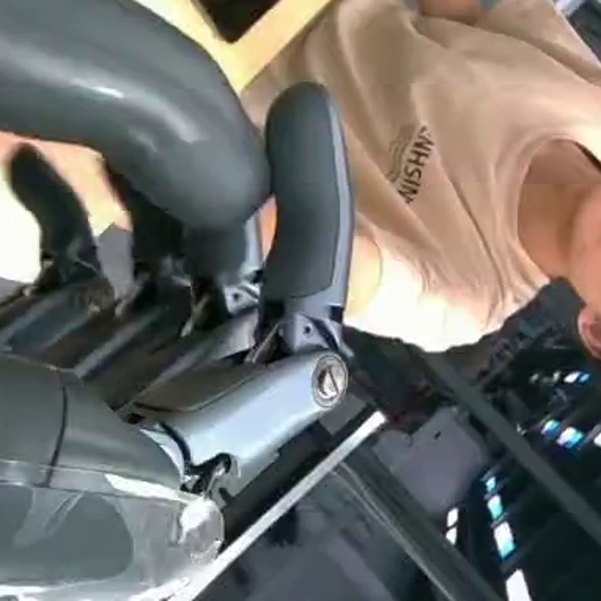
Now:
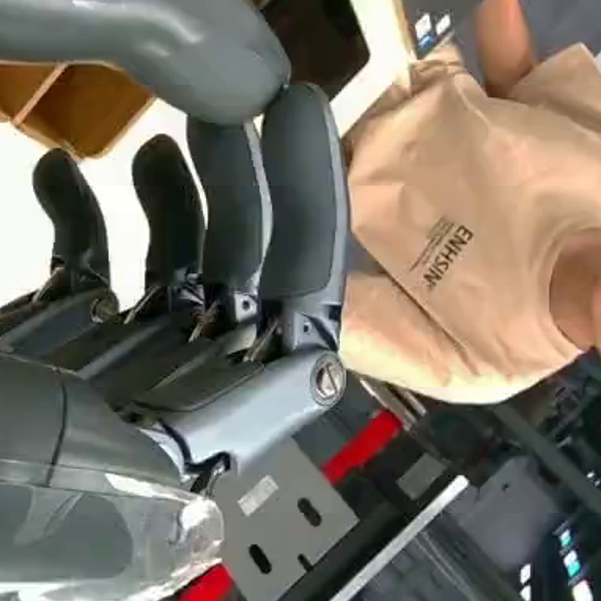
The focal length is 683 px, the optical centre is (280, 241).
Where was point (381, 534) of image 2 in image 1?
[301, 467]
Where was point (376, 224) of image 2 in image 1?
hidden
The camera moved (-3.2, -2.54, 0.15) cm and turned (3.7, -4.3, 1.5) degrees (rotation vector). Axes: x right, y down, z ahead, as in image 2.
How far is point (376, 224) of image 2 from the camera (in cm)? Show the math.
Same point in image 1: hidden, so can't triangulate
Estimated depth ≈ 92.3 cm
